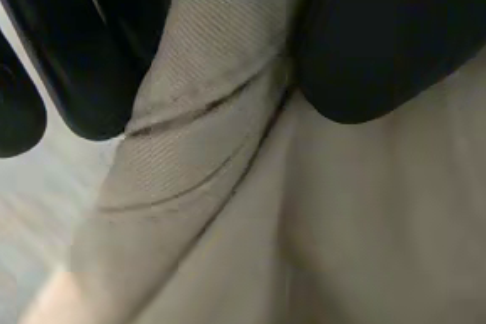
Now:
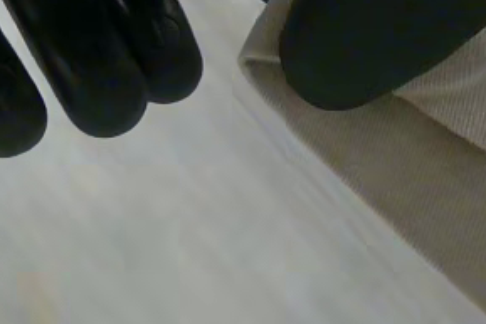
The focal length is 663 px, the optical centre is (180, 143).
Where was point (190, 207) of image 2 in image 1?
out of view
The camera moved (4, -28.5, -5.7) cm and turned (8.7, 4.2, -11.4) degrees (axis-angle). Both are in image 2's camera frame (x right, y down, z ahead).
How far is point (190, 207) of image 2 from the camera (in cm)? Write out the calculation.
Match in image 1: out of view, so can't triangulate
Depth by eye ≈ 55.3 cm
